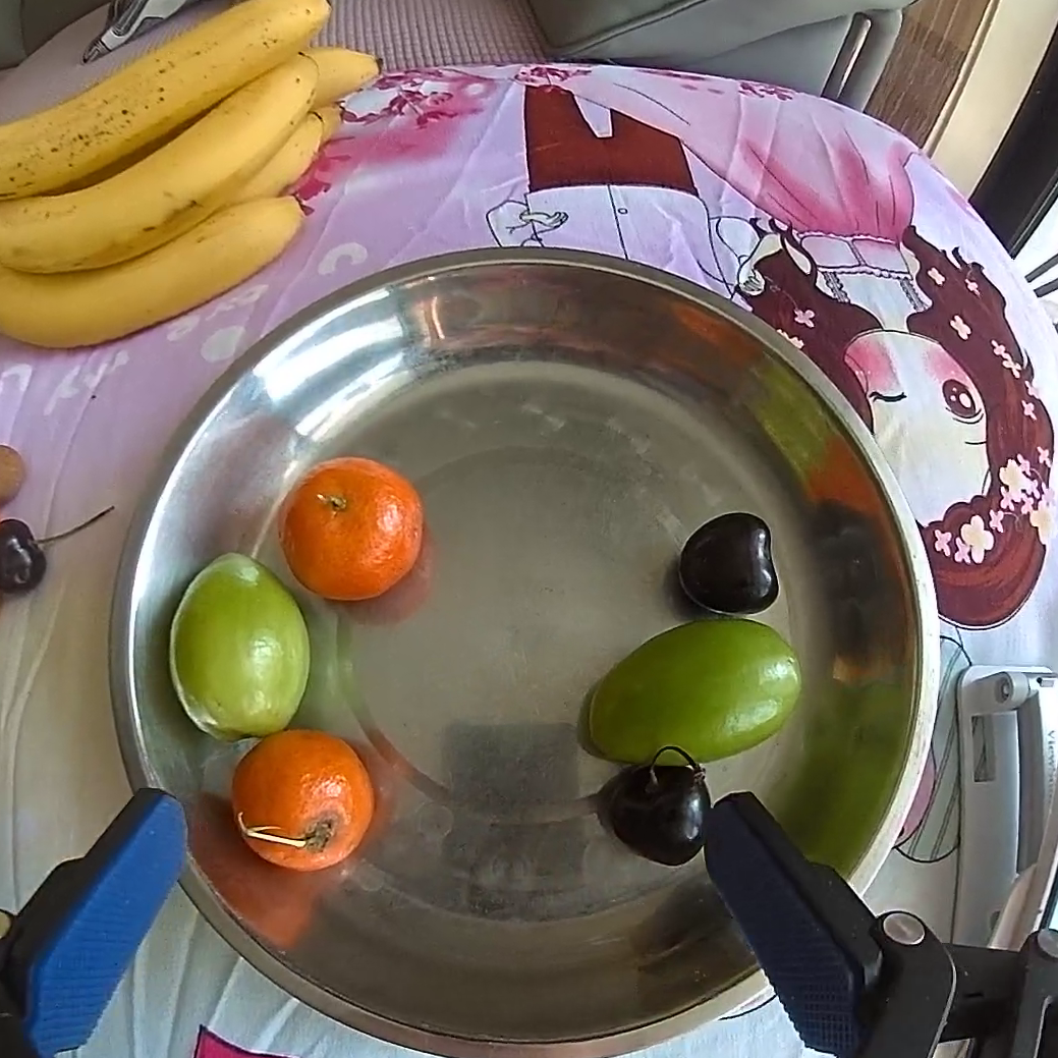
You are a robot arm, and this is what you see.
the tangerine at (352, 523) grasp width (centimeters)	4
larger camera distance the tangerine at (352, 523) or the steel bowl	steel bowl
